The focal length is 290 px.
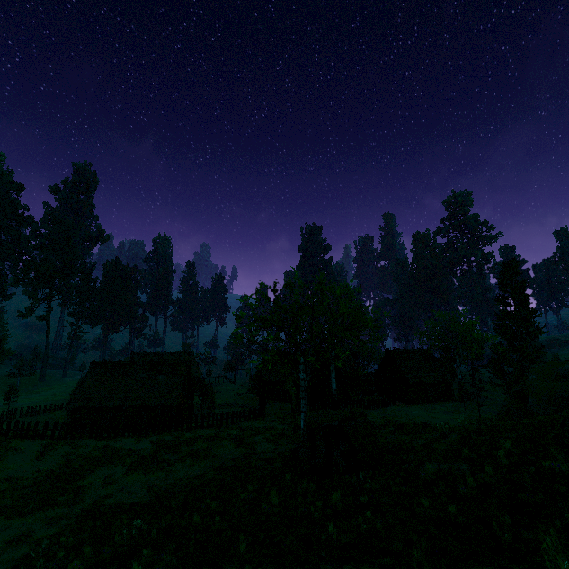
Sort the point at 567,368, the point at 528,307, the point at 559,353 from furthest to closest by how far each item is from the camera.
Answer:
1. the point at 559,353
2. the point at 528,307
3. the point at 567,368

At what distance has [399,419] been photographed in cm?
3356

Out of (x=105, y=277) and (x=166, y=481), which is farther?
(x=105, y=277)

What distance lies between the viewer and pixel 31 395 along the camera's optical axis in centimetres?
5191

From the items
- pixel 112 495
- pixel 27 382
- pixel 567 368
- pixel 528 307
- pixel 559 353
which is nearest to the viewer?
pixel 112 495

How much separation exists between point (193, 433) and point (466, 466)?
22291 millimetres

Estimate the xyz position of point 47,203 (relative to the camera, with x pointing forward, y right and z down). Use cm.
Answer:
(7584, -6255, -2124)

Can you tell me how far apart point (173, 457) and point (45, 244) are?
6745cm

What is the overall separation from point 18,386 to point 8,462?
48.5 meters

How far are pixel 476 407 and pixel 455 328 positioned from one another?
11.5 meters

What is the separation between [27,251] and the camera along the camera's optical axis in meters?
74.0

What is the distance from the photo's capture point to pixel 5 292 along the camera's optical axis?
69.6 metres

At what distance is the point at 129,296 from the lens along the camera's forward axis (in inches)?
2996

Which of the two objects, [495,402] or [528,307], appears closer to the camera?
[495,402]

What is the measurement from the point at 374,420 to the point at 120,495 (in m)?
23.4

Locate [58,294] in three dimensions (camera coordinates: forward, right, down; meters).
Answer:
(65.41, -51.38, 2.32)

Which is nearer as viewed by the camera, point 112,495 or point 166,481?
point 112,495

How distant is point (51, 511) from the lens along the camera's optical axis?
13.5 meters

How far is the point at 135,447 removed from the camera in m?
22.0

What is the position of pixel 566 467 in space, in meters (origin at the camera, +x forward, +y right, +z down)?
(7.03, 6.91, 4.50)

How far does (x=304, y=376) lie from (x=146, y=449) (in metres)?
13.7

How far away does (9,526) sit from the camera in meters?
12.4

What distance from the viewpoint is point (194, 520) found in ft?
29.0
